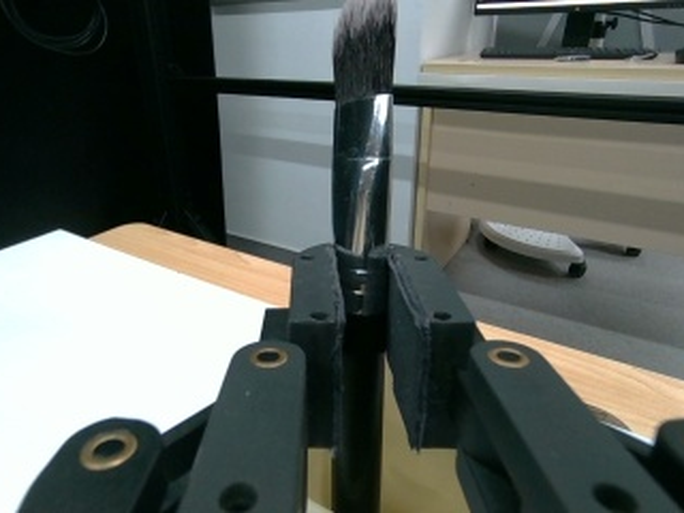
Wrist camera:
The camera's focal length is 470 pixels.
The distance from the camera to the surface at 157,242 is fifty-four centimetres.
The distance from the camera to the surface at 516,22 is one hundred seventy-seven centimetres.
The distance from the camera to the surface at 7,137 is one hundred nineteen centimetres.
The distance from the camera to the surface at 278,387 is six centimetres.
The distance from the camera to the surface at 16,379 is twenty-nine centimetres.
